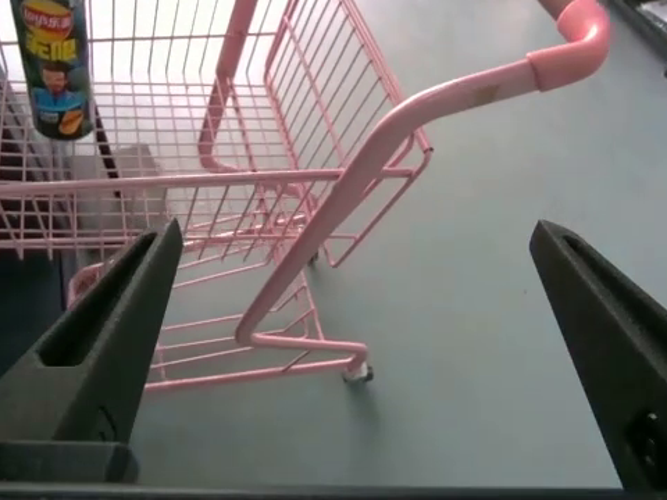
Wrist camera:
Q: What's the depth to the small can at pixel (56, 67)?
A: 46.0 cm.
Q: Give the depth of the spot at (478, 467) relative to the camera.
A: 106.8 cm.
Q: Let me know whether the spot at (417, 311) is farther from the camera than 80 cm. Yes or no?
A: Yes.
Q: For this image, is the camera closer to the spot at (389, 49) or not, when compared with the spot at (592, 440)? Yes or no?
A: No.
Q: At what distance from the camera does the spot at (335, 325) appear?
A: 117.3 cm.
